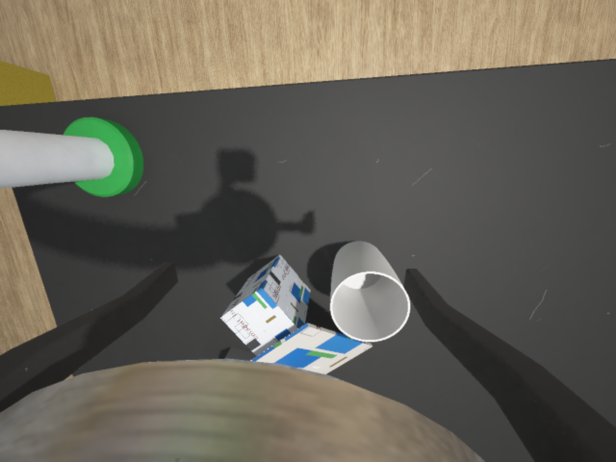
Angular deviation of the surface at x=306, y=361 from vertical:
50 deg
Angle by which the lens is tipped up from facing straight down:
16 deg
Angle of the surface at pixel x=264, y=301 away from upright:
90 deg
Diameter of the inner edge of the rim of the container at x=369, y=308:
6.6 cm
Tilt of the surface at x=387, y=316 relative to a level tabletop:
89 deg
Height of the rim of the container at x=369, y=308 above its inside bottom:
9.5 cm
